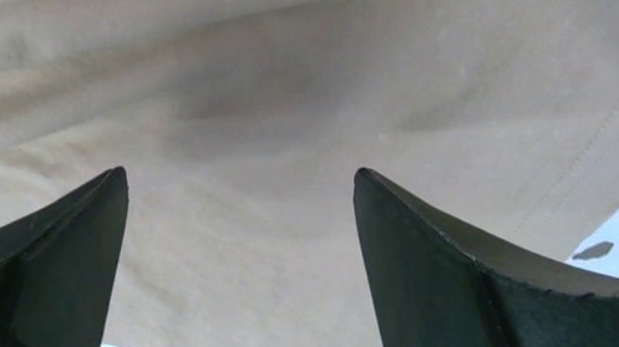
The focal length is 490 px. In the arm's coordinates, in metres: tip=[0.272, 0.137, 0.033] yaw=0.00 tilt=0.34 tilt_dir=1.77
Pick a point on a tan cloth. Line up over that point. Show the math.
Tan cloth: pixel (243, 11)
Going straight down, the gripper lands at: (245, 132)
Error right in the image ≈ 0.000 m
Error up in the image ≈ 0.045 m
Image right, in the arm's axes = (cos(yaw), sin(yaw)) = (cos(0.00), sin(0.00)) = (1.000, 0.000)
Image up, in the arm's axes = (-sin(yaw), cos(yaw)) = (0.000, 1.000)
Move = error right · image right + error up · image up = 0.000 · (1.000, 0.000) + 0.045 · (0.000, 1.000) = (0.000, 0.045) m
New position = tip + move = (0.272, 0.137) + (0.000, 0.045) = (0.272, 0.182) m
Distance to move = √(0.000² + 0.045²) = 0.045 m
Lined up already (within 0.02 m)? 0.045 ≥ 0.02, so no
